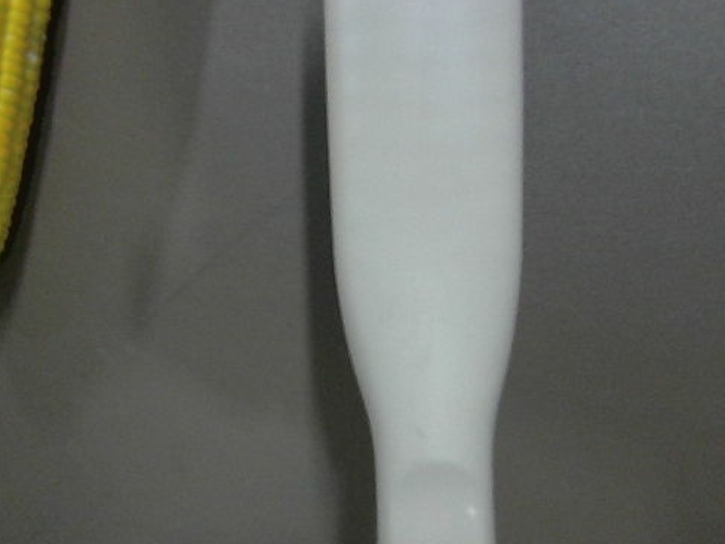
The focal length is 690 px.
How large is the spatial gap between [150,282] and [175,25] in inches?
3.25

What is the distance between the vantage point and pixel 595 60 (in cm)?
19.7

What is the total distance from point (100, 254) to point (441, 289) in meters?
0.151

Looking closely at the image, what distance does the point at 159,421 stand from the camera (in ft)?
0.752

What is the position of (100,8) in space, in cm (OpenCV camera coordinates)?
(-8.5, -8.5, 22.0)

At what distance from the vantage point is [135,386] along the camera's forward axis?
23.0 cm

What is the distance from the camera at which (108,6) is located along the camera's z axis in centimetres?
22.0

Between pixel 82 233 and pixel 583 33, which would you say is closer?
pixel 583 33

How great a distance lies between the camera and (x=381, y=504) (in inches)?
4.81

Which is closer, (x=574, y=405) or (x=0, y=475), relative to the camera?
(x=574, y=405)

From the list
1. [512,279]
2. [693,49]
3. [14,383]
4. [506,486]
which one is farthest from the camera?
[14,383]

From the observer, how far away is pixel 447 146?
0.370 feet

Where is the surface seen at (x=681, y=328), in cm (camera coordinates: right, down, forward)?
(9.3, 1.6, 20.0)

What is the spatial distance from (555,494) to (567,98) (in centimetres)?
11.9

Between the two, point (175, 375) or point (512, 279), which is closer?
point (512, 279)

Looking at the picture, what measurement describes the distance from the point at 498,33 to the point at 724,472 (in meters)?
0.156

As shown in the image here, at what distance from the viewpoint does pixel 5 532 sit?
24.3cm

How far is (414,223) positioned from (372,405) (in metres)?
0.034

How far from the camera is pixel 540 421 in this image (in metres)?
0.209

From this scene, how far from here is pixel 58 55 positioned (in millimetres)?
224

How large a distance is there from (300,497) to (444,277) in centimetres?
13.5

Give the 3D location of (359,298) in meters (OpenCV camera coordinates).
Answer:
(-0.001, 0.005, 0.120)

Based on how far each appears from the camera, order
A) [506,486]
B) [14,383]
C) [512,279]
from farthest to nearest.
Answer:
[14,383] > [506,486] > [512,279]
